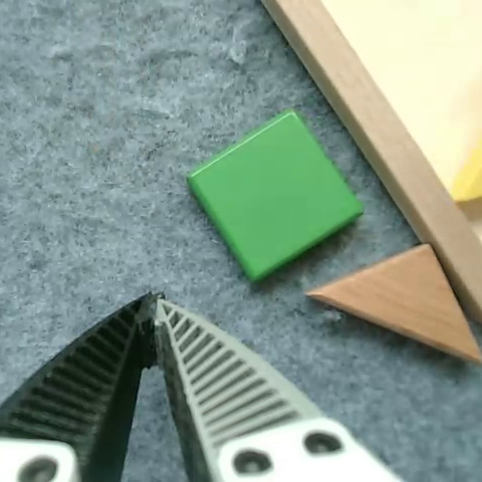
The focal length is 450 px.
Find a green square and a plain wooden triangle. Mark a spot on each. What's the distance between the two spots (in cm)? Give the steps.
Green square: pixel (273, 192), depth ≈ 12.2 cm
Plain wooden triangle: pixel (405, 301), depth ≈ 11.7 cm
Offset across the image ≈ 4.3 cm
Depth offset = 12.2 - 11.7 = 0.5 cm
Straight-line distance = √(offset across the image² + depth offset²) = √(4.3² + 0.5²) = 4.3 cm
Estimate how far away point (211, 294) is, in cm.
13.2
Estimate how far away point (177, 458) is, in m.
0.131
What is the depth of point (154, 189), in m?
0.135
